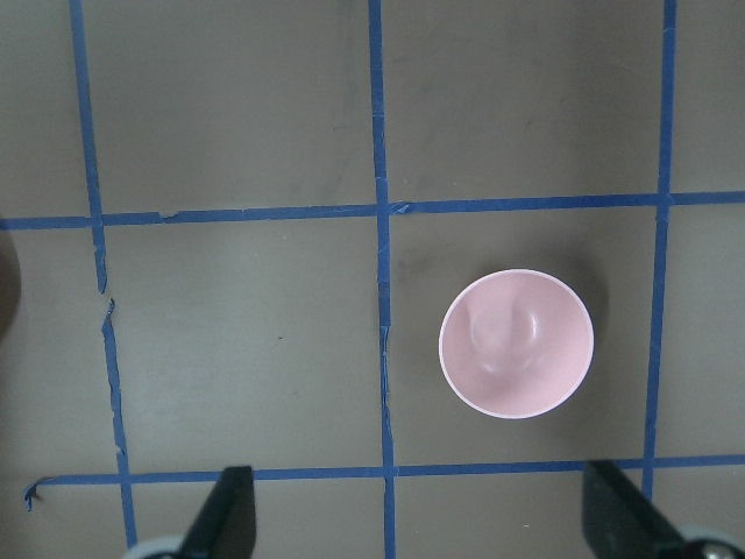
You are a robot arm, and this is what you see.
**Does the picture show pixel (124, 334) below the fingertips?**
No.

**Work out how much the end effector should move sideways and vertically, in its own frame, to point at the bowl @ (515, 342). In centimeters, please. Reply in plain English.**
The sideways and vertical offset from the gripper's axis to the bowl @ (515, 342) is 10.7 cm right and 2.8 cm down.

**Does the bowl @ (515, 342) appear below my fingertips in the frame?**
No.

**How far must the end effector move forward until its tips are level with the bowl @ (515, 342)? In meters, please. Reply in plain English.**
The along-axis distance from the fingertips to the bowl @ (515, 342) works out to 0.309 m.

